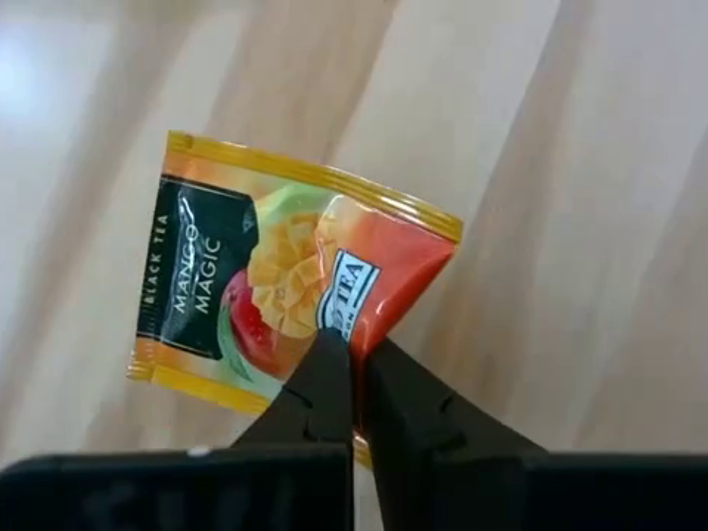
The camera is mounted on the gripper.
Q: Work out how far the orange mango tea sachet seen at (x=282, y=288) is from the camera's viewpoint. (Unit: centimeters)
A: 11.1 centimeters
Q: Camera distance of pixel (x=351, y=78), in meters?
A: 0.150 meters
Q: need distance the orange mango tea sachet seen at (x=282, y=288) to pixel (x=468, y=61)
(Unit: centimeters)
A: 9.1 centimeters
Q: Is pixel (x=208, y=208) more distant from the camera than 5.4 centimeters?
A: yes
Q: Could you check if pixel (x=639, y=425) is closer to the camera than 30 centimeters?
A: yes
